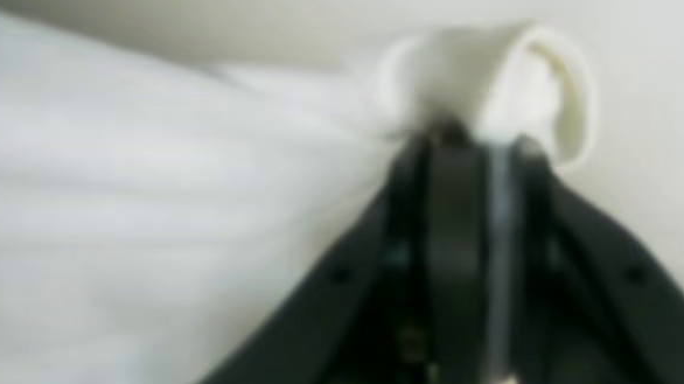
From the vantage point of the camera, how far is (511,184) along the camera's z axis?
0.327 ft

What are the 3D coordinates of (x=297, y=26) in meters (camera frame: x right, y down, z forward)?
(-0.033, -0.138, 0.564)

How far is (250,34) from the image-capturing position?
589 mm

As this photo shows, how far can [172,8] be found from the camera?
610 millimetres

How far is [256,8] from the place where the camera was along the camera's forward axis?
0.570 metres

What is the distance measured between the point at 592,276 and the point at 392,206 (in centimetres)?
3.3

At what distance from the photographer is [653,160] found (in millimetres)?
540

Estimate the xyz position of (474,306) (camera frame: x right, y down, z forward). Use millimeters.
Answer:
(19, 17, 91)

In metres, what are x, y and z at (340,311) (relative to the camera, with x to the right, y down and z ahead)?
(0.000, 0.015, 0.080)

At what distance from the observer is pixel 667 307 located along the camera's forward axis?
2.76 inches

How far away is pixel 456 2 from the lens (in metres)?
0.511

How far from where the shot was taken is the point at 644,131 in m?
0.523

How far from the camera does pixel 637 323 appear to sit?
0.068m
